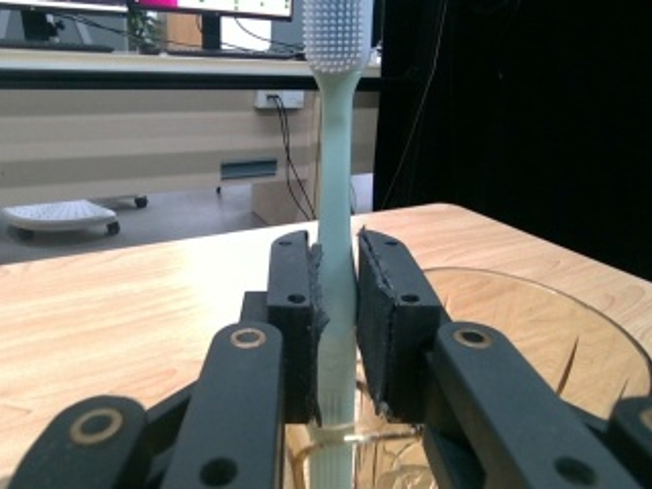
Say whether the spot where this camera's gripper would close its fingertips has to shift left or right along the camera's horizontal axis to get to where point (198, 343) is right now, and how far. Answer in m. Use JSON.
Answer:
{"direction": "left", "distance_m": 0.081}

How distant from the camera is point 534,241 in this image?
0.485m

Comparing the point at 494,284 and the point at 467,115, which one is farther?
the point at 467,115

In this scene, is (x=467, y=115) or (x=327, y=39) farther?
(x=467, y=115)

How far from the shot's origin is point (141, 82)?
968 mm

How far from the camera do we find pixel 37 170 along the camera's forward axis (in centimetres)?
118.2

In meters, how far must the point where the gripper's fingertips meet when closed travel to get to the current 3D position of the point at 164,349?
0.191

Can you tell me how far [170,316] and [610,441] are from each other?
0.279 metres

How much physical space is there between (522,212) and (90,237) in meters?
1.581

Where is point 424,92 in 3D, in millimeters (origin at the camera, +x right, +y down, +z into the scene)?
(283, -441, 1309)

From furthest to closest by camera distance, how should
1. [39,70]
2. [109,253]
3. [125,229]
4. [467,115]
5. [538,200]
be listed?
[125,229] → [467,115] → [538,200] → [39,70] → [109,253]

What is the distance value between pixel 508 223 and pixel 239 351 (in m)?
1.415

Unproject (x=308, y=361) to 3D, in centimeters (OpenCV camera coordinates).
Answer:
(-0.3, 2.1, 8.0)

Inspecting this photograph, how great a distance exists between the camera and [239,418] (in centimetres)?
5.4

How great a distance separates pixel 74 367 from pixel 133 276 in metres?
0.112

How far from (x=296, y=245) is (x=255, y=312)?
21mm

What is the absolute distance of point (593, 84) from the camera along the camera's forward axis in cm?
110.6

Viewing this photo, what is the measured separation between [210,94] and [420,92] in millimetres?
631

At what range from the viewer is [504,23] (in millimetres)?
1295

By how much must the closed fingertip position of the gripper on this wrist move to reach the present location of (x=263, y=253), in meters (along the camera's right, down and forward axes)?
(-0.058, 0.001, 0.293)

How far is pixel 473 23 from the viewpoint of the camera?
131.4 centimetres

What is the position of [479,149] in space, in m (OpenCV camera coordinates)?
(0.476, -0.296, 1.422)

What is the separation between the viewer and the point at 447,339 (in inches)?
2.88

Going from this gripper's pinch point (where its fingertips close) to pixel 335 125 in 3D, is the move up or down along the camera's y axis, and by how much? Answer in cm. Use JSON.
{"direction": "up", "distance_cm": 3.4}

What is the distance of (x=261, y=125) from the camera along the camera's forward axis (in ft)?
4.787

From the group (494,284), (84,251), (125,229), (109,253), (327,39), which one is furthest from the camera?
(125,229)
